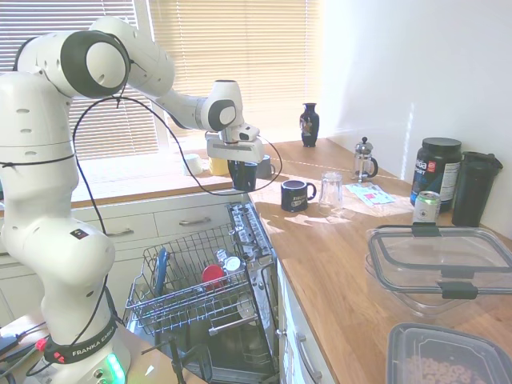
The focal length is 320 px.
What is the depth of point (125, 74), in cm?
54.2
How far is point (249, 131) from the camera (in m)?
0.968
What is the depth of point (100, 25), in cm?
57.8
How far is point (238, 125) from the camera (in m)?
0.965
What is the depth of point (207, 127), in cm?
87.4
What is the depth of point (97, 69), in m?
0.494
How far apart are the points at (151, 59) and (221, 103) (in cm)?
25.4
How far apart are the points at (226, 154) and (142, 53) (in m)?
0.463
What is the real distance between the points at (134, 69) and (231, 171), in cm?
50.6
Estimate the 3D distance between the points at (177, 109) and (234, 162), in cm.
25.8
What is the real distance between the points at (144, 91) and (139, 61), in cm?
8.2
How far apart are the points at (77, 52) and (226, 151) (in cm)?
58.7
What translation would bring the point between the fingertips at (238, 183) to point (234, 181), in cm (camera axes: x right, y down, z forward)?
-1.3, -0.8, -1.3
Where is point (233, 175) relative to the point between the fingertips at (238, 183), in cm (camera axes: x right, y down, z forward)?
-1.8, -2.7, -2.2
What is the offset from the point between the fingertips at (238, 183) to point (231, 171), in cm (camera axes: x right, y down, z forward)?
-2.3, -4.0, -2.8
